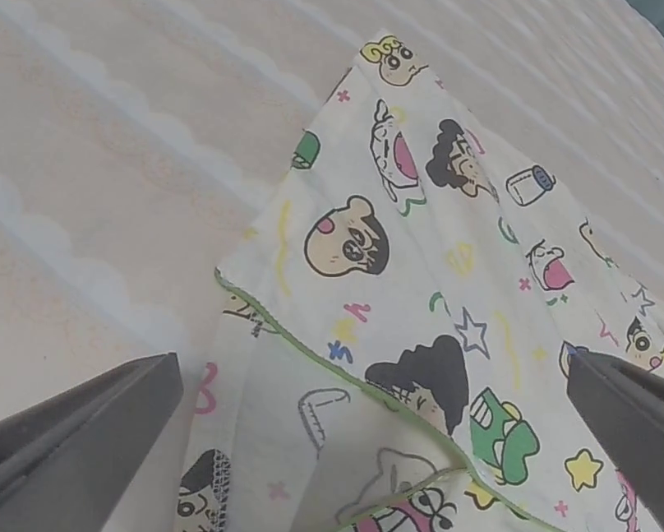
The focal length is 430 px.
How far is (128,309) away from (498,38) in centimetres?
40.6

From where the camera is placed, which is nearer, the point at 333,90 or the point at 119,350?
the point at 119,350

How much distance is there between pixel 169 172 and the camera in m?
0.189

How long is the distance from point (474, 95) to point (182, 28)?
0.736 feet

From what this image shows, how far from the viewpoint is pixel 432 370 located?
0.194 meters

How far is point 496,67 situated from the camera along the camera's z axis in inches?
13.49

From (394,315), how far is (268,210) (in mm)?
77

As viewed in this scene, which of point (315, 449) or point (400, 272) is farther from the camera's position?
point (400, 272)

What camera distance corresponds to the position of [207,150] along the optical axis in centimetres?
20.1

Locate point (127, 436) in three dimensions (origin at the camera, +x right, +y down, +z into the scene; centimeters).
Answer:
(-4.2, 3.7, 8.7)

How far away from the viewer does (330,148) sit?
226mm

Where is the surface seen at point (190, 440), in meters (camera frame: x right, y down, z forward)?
(-0.051, 0.065, 0.154)

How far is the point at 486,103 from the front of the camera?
0.311 m

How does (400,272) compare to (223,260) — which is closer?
(223,260)

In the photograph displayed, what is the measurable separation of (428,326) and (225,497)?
0.115 metres

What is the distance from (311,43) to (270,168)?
0.109 meters

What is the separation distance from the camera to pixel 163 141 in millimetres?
193

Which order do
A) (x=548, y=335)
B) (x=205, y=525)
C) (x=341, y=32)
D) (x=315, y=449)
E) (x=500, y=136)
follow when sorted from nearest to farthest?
(x=205, y=525) → (x=315, y=449) → (x=548, y=335) → (x=341, y=32) → (x=500, y=136)

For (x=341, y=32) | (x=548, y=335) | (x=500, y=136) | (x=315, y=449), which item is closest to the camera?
(x=315, y=449)

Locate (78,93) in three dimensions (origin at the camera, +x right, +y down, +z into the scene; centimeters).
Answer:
(-12.7, -7.7, 18.1)

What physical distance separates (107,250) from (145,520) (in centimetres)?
10.1

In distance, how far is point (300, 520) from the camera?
0.512ft

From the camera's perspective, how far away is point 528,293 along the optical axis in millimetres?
243
